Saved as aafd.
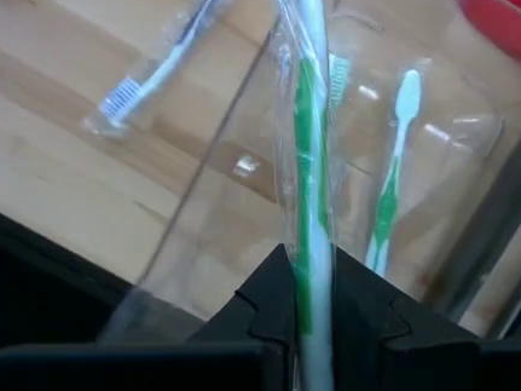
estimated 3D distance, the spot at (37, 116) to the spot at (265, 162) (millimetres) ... 151
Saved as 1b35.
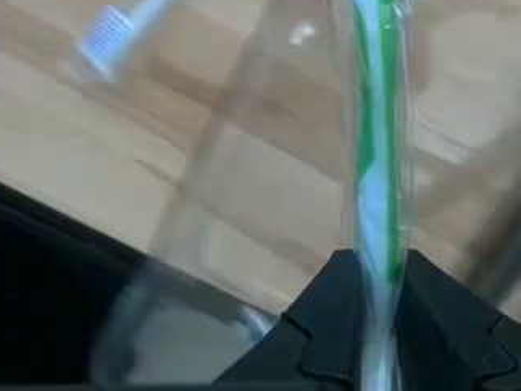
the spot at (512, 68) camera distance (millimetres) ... 261
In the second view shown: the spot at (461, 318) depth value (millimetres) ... 71
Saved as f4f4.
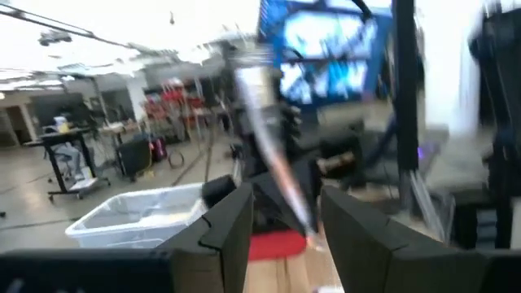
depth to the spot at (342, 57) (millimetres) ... 1053
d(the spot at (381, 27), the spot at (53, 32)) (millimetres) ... 4771
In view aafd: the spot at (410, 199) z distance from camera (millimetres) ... 259
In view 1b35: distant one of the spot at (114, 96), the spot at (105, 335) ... spot at (105, 335)
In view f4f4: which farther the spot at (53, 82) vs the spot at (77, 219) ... spot at (53, 82)
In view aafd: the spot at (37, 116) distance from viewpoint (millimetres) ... 261
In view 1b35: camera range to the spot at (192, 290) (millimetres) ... 331
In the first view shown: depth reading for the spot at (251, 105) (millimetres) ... 256
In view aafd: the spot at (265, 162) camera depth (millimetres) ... 260
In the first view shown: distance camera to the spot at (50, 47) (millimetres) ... 255
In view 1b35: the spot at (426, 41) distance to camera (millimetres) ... 262
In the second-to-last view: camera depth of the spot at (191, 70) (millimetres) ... 284
